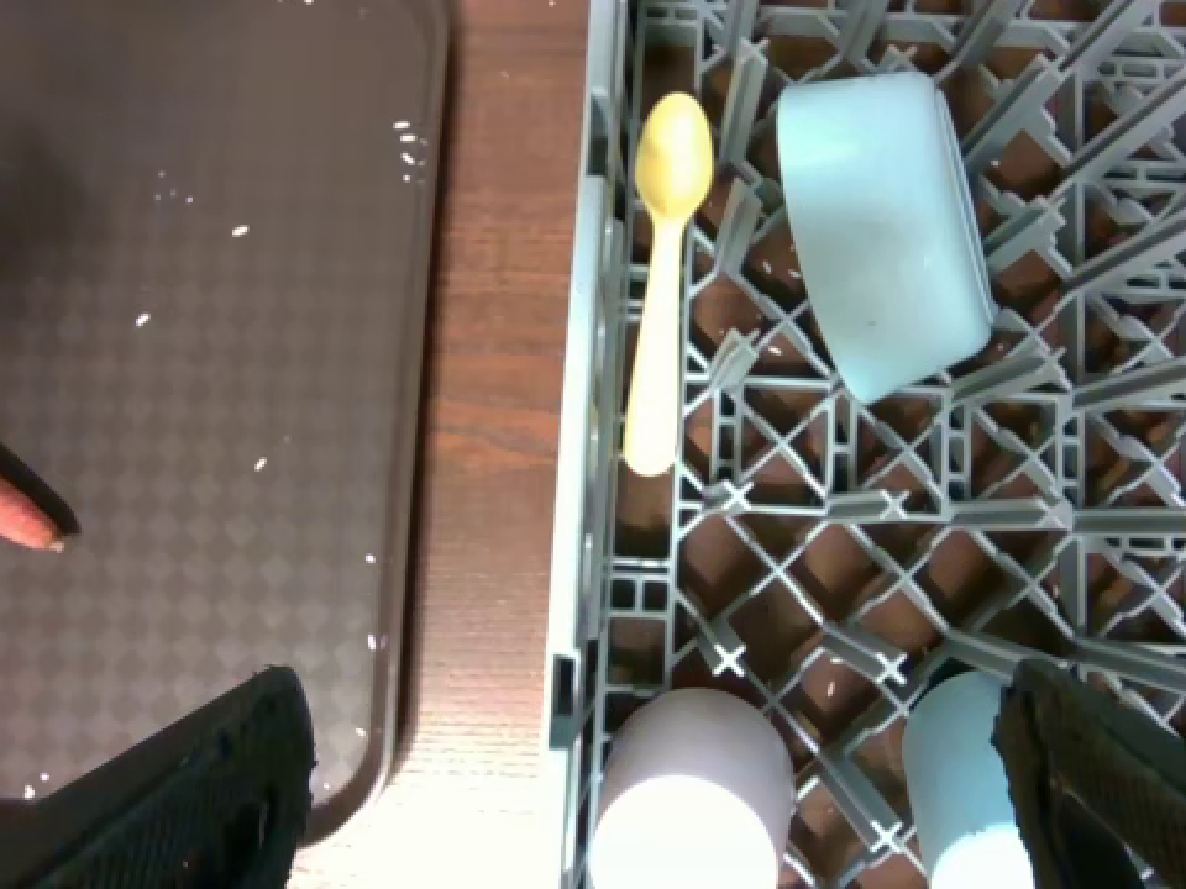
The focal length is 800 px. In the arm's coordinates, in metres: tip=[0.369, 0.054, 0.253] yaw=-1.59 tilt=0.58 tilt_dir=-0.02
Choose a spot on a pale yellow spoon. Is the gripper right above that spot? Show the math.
Pale yellow spoon: at (678, 137)
Spot straight below the gripper: (643, 609)
Gap right in the image ~ 0.013 m
Gap up in the image ~ 0.195 m
Image right, in the arm's axes = (cos(yaw), sin(yaw)) = (cos(-1.59), sin(-1.59)) = (-0.019, -1.000)
Image up, in the arm's axes = (-sin(yaw), cos(yaw)) = (1.000, -0.019)
Move = gap right * image right + gap up * image up = 0.013 * (-0.019, -1.000) + 0.195 * (1.000, -0.019) = (0.195, -0.017) m
New position = tip + move = (0.369, 0.054) + (0.195, -0.017) = (0.564, 0.037) m
Length of the move = sqrt(0.195**2 + (-0.017)**2) = 0.196 m
Lined up (within 0.02 m)? 0.196 >= 0.02, so no
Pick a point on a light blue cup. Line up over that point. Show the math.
Light blue cup: at (870, 151)
Spot straight below the gripper: (643, 609)
Gap right in the image ~ 0.070 m
Gap up in the image ~ 0.146 m
Image right, in the arm's axes = (cos(yaw), sin(yaw)) = (cos(-1.59), sin(-1.59)) = (-0.019, -1.000)
Image up, in the arm's axes = (-sin(yaw), cos(yaw)) = (1.000, -0.019)
Move = gap right * image right + gap up * image up = 0.070 * (-0.019, -1.000) + 0.146 * (1.000, -0.019) = (0.145, -0.073) m
New position = tip + move = (0.369, 0.054) + (0.145, -0.073) = (0.514, -0.019) m
Length of the move = sqrt(0.145**2 + (-0.073)**2) = 0.162 m
Already lined up (within 0.02 m)? 0.162 >= 0.02, so no
